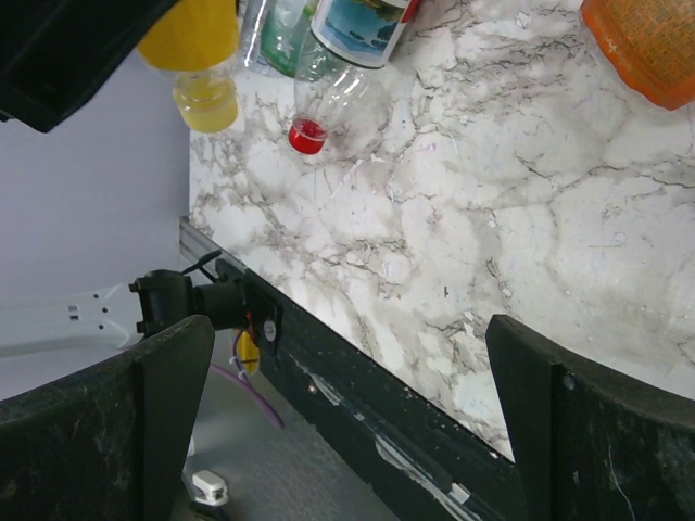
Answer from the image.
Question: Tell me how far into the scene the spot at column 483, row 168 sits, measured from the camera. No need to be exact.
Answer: about 308 mm

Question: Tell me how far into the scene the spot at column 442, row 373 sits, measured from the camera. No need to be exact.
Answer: about 357 mm

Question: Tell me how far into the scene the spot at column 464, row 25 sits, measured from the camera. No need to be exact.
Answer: about 309 mm

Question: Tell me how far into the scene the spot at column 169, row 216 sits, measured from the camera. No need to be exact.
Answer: about 843 mm

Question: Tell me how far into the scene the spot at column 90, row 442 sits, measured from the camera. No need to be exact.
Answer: about 84 mm

